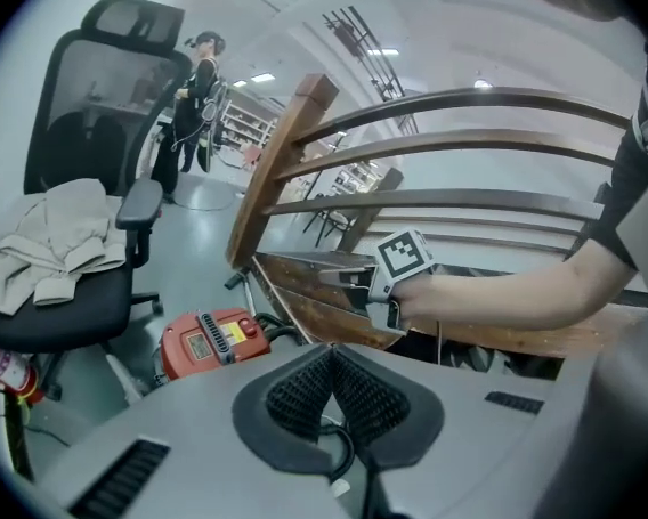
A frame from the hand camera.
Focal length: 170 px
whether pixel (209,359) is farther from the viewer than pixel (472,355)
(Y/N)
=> N
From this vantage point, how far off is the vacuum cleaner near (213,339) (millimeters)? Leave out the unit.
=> 326
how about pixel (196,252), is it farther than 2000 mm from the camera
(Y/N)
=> N
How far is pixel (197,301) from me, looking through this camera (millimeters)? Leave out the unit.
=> 851
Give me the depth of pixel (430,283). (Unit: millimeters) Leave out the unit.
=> 223
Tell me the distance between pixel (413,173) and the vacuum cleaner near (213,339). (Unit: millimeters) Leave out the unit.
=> 2402
